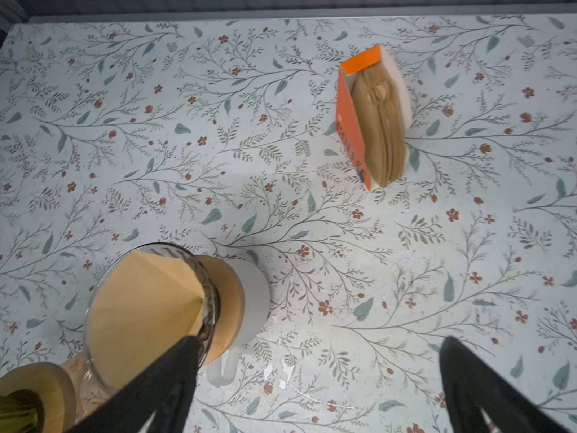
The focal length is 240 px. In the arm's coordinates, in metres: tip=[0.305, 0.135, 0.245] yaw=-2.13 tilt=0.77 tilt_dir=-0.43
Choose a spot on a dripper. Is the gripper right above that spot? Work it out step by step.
Dripper: pixel (210, 289)
Spot straight below the gripper: (339, 307)
Error right in the picture ≈ -0.095 m
Error up in the picture ≈ 0.021 m
Picture right, in the arm's axes = (cos(yaw), sin(yaw)) = (cos(-2.13), sin(-2.13)) = (-0.531, -0.848)
Picture up, in the arm's axes = (-sin(yaw), cos(yaw)) = (0.848, -0.531)
Move = error right × picture right + error up × picture up = -0.095 × (-0.531, -0.848) + 0.021 × (0.848, -0.531) = (0.068, 0.069) m
Target = tip + move = (0.305, 0.135) + (0.068, 0.069) = (0.373, 0.204) m
Distance to move = √(0.068² + 0.069²) = 0.097 m
Lined up (within 0.02 m)? 0.097 ≥ 0.02, so no
